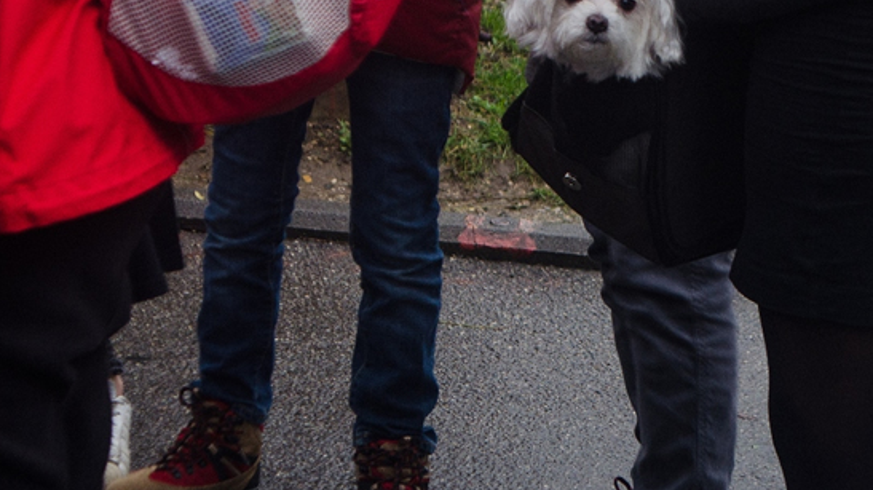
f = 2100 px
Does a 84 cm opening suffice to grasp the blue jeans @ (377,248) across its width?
Yep.
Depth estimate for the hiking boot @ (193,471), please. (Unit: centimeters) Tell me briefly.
The z-distance from the camera to the hiking boot @ (193,471) is 309.8 cm.
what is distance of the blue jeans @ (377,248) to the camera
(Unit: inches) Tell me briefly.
In this image, the depth of the blue jeans @ (377,248) is roughly 118.9 in.
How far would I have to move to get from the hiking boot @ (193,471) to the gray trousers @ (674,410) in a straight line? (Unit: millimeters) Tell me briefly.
Going straight from the hiking boot @ (193,471) to the gray trousers @ (674,410) covers 781 mm.
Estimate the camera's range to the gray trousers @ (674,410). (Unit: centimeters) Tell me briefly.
From the lens, the gray trousers @ (674,410) is about 278.8 cm away.
